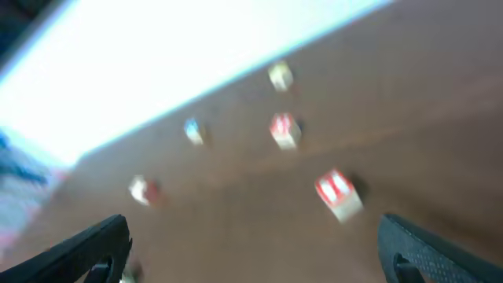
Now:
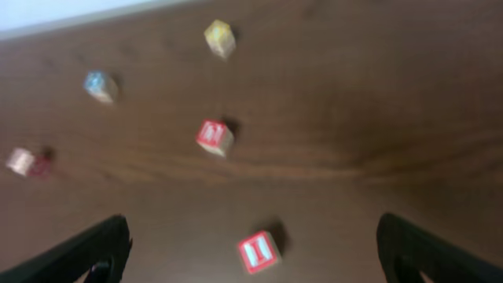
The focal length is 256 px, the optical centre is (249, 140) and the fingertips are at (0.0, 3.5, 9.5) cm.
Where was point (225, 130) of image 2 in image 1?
[292, 121]
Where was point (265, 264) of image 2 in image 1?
[343, 199]
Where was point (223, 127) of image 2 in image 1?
[290, 118]
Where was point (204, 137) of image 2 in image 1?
[276, 128]
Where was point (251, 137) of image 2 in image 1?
[315, 127]
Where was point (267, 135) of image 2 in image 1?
[329, 121]
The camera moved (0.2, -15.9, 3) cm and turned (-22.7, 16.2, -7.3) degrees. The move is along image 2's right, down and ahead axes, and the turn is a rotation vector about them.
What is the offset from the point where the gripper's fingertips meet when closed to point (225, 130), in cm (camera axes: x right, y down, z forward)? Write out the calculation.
In image 1: (292, 121)
Lens distortion: small
With the camera's turn undone = (292, 121) rotated by (22.7, -16.2, 7.3) degrees = (228, 12)
Disparity in y = 12 - 130 = -118 px
Pixels from centre = 12 - 140 = -128 px
Depth = (focal length * move down - pixels from centre * move ahead) / disparity = (256 * (-15.9) - (-128) * 3) / (-118) = (-4070.4 - (-384)) / (-118) = -3686.4 / (-118) = 31.2 cm
Right of the camera = (x - centre x) * depth / focal length = (225 - 249) * 31.2 / 256 = -2.9 cm
Down from the camera = (y - centre y) * depth / focal length = (130 - 140) * 31.2 / 256 = -1.2 cm
Offset = (right, down, depth) - fingertips = (-2.9, -1.2, 31.2) - (0.0, 3.5, 9.5) = (-2.9, -4.7, 21.7) cm
Between the fingers? no
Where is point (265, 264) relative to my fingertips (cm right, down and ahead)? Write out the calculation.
In image 1: (343, 199)
Lens distortion: small
With the camera's turn undone = (343, 199) rotated by (22.7, -16.2, 7.3) degrees = (264, 102)
Disparity in y = 102 - 264 = -162 px
Pixels from centre = 102 - 140 = -38 px
Depth = (focal length * move down - pixels from centre * move ahead) / disparity = (256 * (-15.9) - (-38) * 3) / (-162) = (-4070.4 - (-114)) / (-162) = -3956.4 / (-162) = 24.4 cm
Right of the camera ≈ 1.5 cm
Down from the camera ≈ 12.0 cm
Offset = (right, down, depth) - fingertips = (1.5, 12.0, 24.4) - (0.0, 3.5, 9.5) = (1.5, 8.5, 14.9) cm
Between the fingers? no
